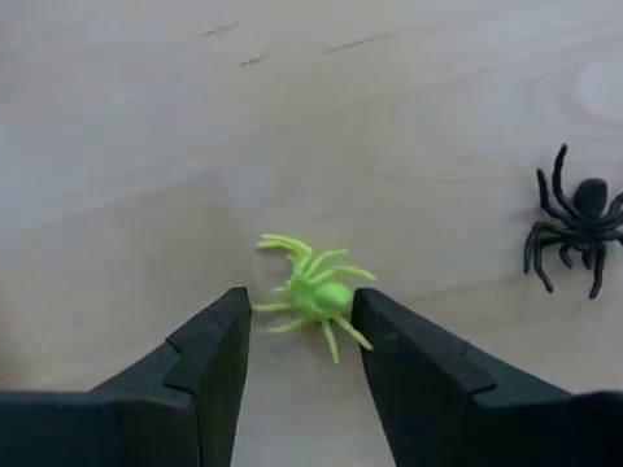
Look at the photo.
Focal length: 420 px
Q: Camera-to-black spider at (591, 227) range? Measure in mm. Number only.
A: 85
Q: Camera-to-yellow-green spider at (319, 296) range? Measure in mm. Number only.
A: 96
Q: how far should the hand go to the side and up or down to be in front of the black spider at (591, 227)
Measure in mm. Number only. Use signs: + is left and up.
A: (-55, +28)
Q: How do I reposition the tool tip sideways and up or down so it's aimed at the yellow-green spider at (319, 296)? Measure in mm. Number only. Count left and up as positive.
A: (-1, +10)
